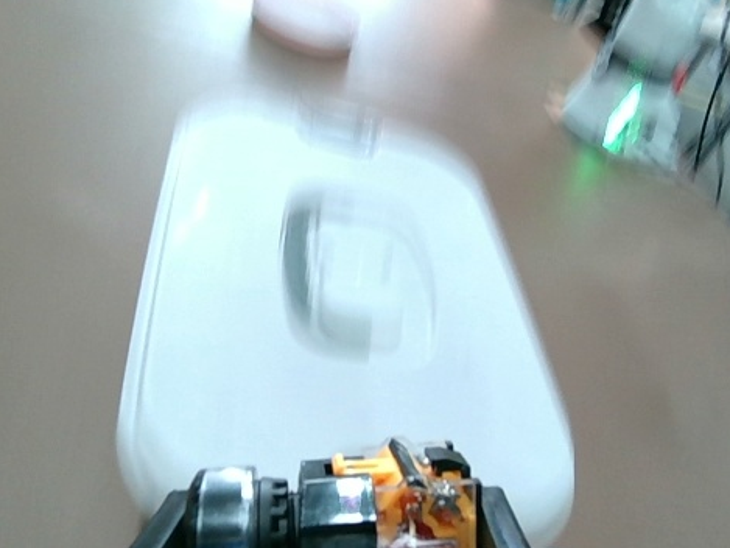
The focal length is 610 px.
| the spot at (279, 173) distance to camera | 43.0 centimeters |
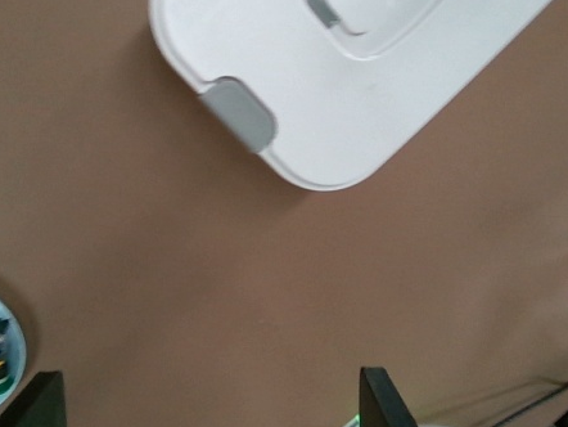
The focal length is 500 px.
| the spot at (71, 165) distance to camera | 51.0 centimeters |
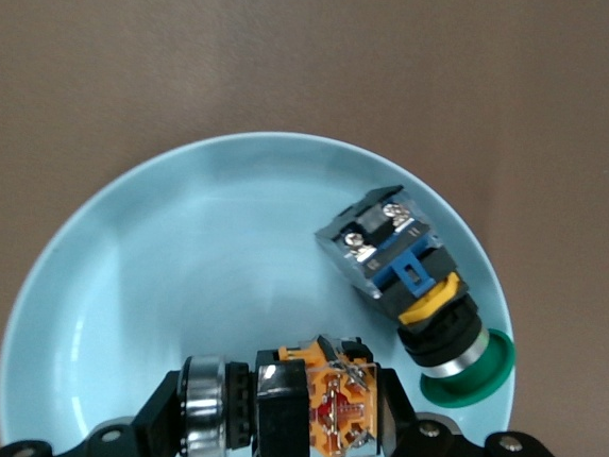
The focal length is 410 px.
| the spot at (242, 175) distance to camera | 15.5 centimeters |
